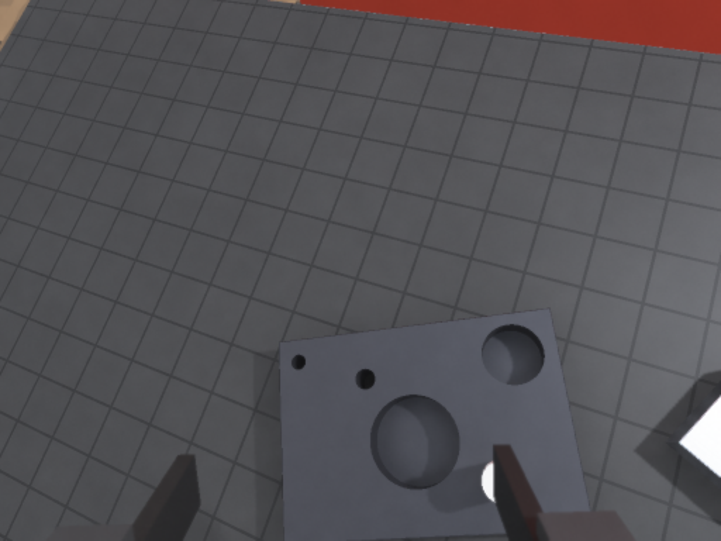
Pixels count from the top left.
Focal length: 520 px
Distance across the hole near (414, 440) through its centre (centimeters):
3.9 cm
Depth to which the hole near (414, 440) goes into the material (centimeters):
1.6 cm
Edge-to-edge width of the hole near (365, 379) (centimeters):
0.9 cm
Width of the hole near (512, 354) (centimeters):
2.7 cm
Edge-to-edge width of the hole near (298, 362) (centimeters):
0.7 cm
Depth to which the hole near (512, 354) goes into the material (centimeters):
1.5 cm
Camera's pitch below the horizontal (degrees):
68°
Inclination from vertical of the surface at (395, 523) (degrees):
90°
